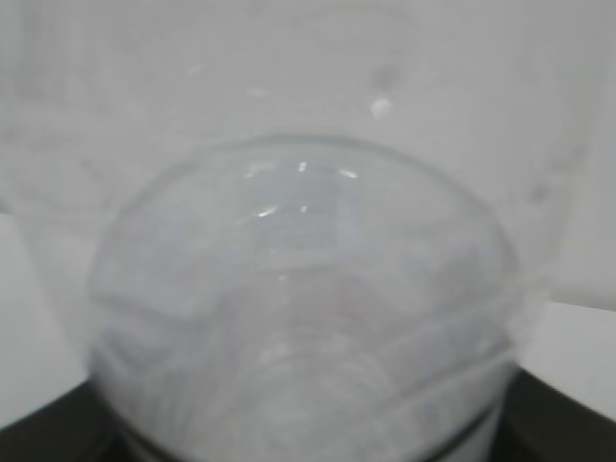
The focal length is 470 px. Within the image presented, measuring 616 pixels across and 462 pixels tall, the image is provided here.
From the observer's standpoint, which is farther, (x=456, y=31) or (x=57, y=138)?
(x=57, y=138)

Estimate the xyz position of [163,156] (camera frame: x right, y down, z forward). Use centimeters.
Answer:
(-10.3, -4.0, 33.1)

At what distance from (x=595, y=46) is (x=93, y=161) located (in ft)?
1.053

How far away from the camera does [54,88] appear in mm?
314

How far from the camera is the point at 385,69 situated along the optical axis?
0.263 meters

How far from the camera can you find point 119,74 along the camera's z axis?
0.978 ft

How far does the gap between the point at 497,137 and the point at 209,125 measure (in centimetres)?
17.7

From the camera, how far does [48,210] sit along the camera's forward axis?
0.368 metres

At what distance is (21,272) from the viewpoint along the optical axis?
0.324 meters

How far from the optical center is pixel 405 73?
10.33 inches

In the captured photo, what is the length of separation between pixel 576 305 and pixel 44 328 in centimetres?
33.9

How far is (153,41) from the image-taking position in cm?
28.0

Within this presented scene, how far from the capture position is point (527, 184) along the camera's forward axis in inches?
11.34

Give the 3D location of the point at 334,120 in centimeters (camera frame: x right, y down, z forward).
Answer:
(1.5, -5.7, 28.8)

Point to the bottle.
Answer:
(309,317)

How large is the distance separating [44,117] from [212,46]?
14.2 centimetres
